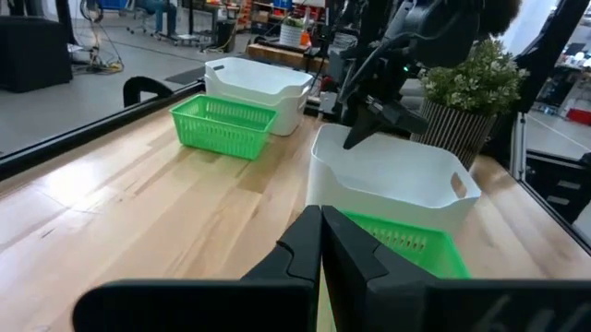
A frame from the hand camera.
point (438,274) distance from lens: 29 cm
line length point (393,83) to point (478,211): 26 cm
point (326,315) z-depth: 27 cm
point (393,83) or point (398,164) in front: point (393,83)
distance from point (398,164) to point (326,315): 26 cm
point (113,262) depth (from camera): 28 cm
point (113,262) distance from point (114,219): 6 cm
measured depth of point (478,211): 47 cm
